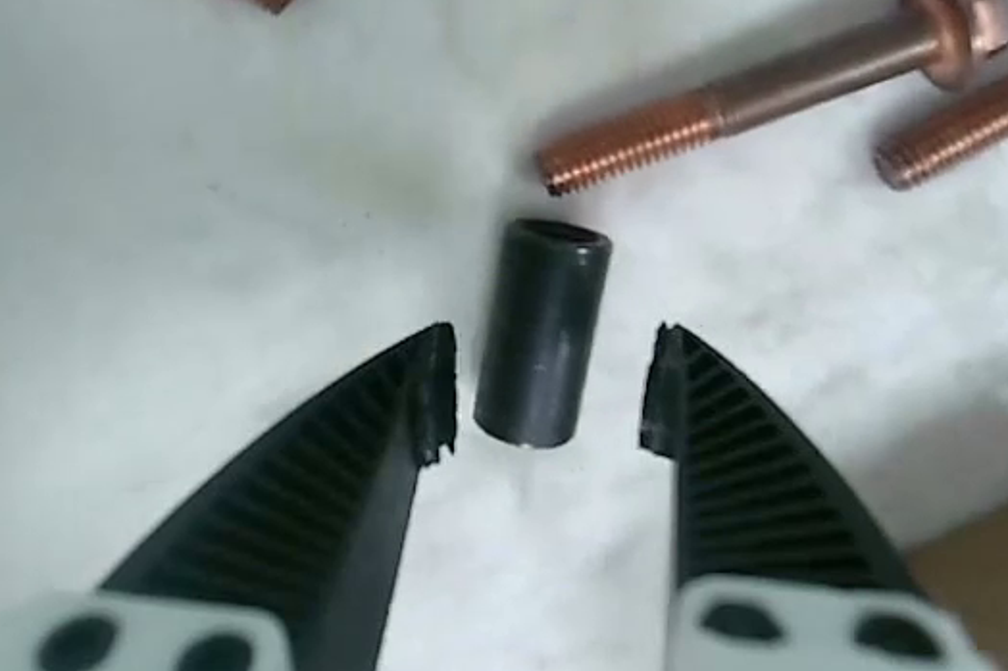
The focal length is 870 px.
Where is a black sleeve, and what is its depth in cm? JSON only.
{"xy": [545, 279], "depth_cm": 13.9}
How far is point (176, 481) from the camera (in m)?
0.15
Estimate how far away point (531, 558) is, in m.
0.17
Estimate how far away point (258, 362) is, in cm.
14.9
